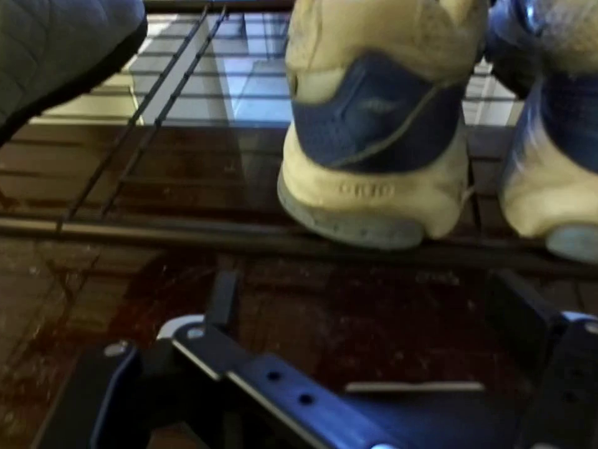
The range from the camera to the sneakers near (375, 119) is 6.5 inches.
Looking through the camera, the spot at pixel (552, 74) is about 6.3 inches away.
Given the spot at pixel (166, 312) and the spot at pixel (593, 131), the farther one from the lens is the spot at pixel (166, 312).
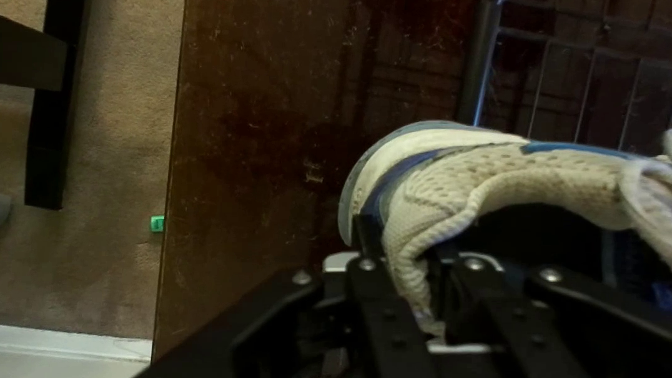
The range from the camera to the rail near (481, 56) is 10.2 inches.
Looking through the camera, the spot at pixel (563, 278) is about 4.7 inches away.
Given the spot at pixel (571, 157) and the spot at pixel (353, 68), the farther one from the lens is the spot at pixel (353, 68).
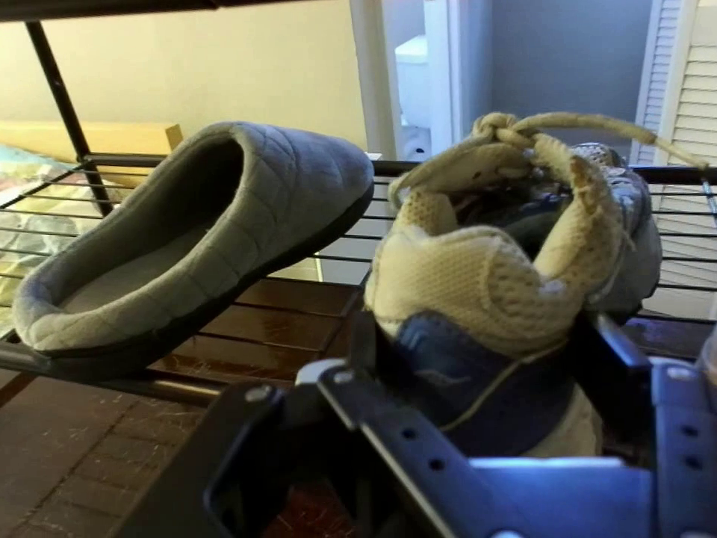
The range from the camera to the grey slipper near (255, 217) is 11.5 inches.
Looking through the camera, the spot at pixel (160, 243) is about 12.8 inches away.
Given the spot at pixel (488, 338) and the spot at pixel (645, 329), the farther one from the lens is the spot at pixel (645, 329).
